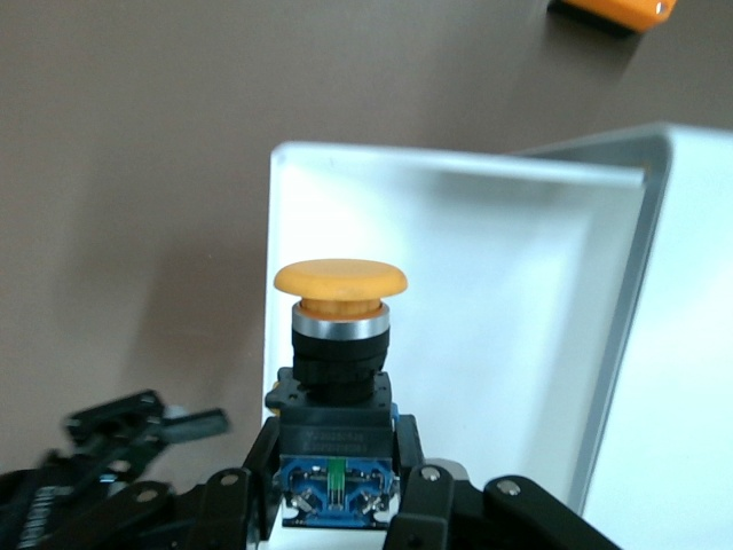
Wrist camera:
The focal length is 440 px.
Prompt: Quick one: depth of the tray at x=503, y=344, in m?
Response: 0.287 metres.

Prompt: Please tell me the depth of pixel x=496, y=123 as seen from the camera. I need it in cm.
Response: 41.9 centimetres.

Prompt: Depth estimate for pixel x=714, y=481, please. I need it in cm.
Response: 24.0 centimetres.

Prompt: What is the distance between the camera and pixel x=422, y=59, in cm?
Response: 40.9 centimetres.

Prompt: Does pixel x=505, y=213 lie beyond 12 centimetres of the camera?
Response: Yes.

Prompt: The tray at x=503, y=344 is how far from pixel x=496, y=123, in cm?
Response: 23.4 centimetres.

